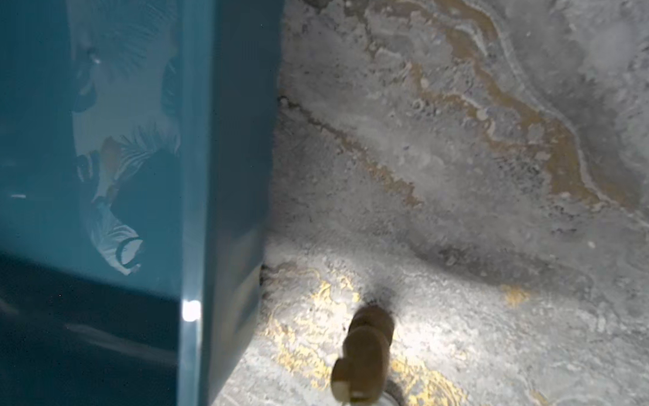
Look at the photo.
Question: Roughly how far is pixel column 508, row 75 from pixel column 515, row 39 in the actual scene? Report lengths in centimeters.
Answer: Best guess: 1.0 centimeters.

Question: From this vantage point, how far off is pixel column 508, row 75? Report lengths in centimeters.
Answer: 11.9 centimeters from the camera.

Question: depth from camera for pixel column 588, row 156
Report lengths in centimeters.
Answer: 11.6 centimeters or so.

